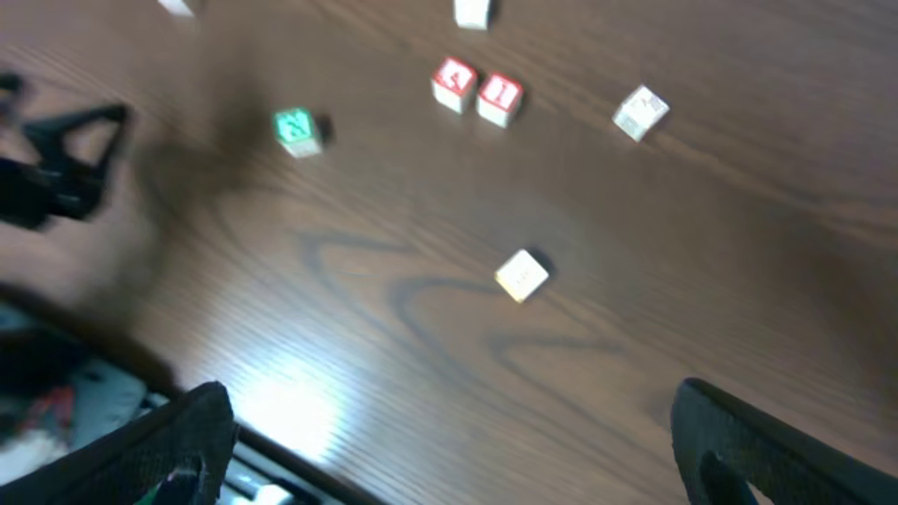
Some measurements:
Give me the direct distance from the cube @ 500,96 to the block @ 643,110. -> 0.126 m
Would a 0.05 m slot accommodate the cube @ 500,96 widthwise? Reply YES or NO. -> YES
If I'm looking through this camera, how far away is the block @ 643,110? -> 0.399 m
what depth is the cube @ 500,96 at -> 0.409 m
